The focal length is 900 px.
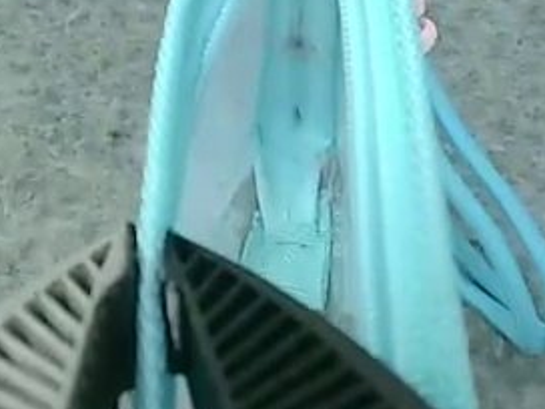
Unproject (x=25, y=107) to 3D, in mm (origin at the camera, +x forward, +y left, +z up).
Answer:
(385, 107, 42)

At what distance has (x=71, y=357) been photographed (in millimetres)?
100

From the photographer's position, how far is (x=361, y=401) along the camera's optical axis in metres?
0.094

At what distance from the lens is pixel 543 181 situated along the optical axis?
377mm

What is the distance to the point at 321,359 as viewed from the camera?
10.0 centimetres

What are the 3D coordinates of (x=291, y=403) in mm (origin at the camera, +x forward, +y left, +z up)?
(94, -2, -20)

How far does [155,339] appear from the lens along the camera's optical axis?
122 mm

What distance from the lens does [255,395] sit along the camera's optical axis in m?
0.096

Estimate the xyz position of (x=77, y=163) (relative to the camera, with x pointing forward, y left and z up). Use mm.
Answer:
(371, 81, 17)

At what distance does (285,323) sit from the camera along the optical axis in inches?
4.25

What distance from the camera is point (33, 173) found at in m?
0.367

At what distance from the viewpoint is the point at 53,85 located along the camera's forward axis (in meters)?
0.392
